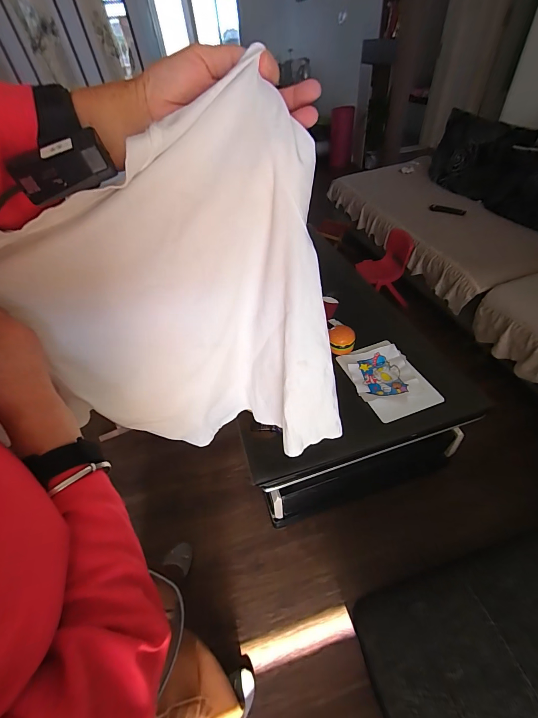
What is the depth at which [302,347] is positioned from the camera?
0.385 meters

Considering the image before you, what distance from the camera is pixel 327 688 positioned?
31.16 inches

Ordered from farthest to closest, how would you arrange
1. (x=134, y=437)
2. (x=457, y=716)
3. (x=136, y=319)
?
(x=134, y=437)
(x=457, y=716)
(x=136, y=319)

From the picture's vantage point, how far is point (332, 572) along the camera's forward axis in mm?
966

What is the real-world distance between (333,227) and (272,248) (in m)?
2.225

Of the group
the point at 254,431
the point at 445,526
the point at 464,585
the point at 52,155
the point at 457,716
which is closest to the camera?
the point at 52,155

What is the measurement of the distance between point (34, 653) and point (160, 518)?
3.512ft

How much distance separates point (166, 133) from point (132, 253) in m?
0.113

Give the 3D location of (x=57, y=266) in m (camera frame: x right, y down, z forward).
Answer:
(-0.206, -0.090, 0.302)

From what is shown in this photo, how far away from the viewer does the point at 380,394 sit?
0.912m

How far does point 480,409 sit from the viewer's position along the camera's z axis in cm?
87.2

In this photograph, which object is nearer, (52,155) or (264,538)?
(52,155)

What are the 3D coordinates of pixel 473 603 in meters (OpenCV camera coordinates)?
(0.402, 0.481, 0.609)

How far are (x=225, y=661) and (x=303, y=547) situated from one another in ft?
1.163

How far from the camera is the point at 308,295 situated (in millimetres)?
349

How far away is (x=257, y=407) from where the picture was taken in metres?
0.575

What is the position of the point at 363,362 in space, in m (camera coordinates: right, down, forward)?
(0.304, 0.010, 1.002)

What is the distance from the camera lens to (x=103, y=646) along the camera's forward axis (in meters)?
0.178

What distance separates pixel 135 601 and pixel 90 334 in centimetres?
26.7

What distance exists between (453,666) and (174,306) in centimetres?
76.9

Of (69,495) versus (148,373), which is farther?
(148,373)

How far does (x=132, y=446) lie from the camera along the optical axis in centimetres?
128.8

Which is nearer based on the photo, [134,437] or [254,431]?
[254,431]
